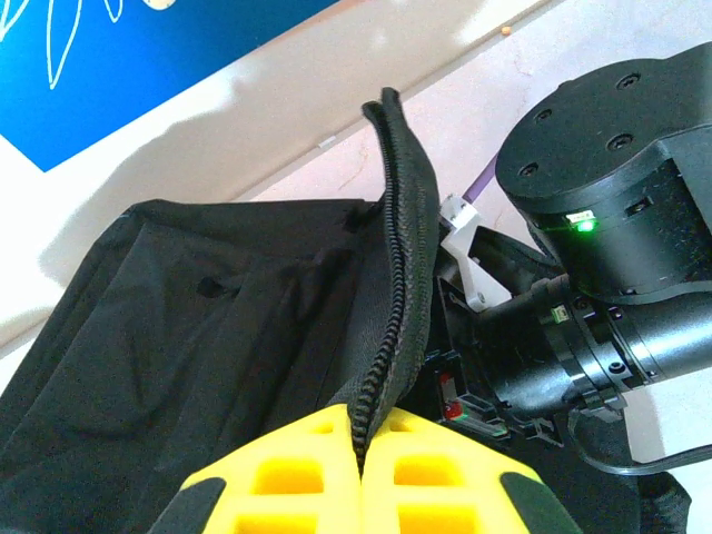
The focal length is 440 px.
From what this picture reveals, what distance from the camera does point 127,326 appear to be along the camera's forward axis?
12.87 inches

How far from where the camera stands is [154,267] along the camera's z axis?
34.9 centimetres

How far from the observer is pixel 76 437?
0.291 metres

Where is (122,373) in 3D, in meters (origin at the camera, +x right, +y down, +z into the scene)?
(-0.168, 0.077, 0.311)

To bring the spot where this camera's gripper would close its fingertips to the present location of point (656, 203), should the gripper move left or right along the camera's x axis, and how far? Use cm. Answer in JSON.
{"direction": "right", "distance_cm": 8.0}

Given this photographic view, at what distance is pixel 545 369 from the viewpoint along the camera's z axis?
17.9cm

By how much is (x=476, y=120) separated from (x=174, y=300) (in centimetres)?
37.4

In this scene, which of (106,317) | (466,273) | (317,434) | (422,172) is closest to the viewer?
(317,434)

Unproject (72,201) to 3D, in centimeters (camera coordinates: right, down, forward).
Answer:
(-29.8, -6.8, 45.5)

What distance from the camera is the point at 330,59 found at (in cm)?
50.9

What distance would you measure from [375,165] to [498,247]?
268mm

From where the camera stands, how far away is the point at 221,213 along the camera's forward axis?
375mm

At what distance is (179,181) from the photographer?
50.4 cm

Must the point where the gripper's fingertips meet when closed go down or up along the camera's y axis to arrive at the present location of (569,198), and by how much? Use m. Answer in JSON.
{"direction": "up", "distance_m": 0.054}

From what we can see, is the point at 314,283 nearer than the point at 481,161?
Yes

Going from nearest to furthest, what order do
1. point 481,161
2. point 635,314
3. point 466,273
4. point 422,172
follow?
1. point 422,172
2. point 635,314
3. point 466,273
4. point 481,161

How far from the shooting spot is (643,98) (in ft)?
0.395

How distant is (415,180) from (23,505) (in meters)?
0.325

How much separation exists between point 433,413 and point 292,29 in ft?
1.424

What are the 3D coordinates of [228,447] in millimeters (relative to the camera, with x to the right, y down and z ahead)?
(-82, 116, 278)

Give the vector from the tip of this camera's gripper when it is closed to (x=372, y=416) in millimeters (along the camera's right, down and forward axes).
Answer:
(1, -8, -16)

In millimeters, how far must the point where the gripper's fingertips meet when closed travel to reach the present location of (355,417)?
14

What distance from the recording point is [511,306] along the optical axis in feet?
0.658

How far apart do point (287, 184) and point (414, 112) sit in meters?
0.178

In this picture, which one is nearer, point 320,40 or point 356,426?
point 356,426

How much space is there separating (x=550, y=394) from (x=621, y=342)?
0.036 meters

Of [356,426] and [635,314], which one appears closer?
[356,426]
